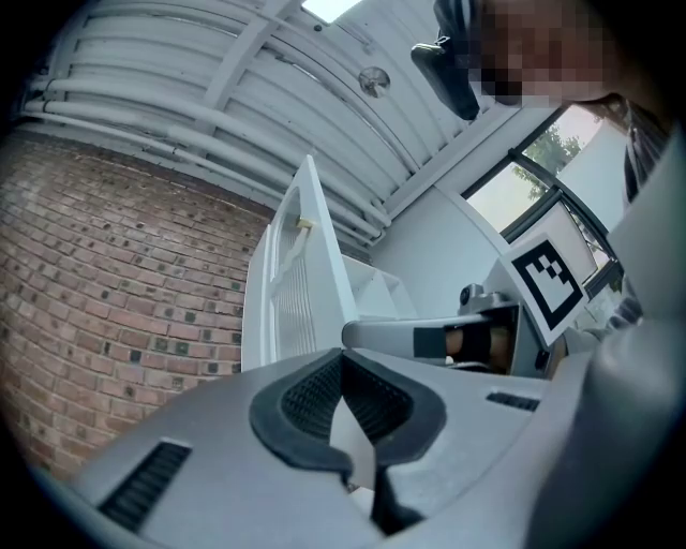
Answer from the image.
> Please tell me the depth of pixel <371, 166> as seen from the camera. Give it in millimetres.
1435 mm
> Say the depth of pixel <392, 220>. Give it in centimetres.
183 cm
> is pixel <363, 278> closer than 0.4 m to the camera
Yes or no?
no
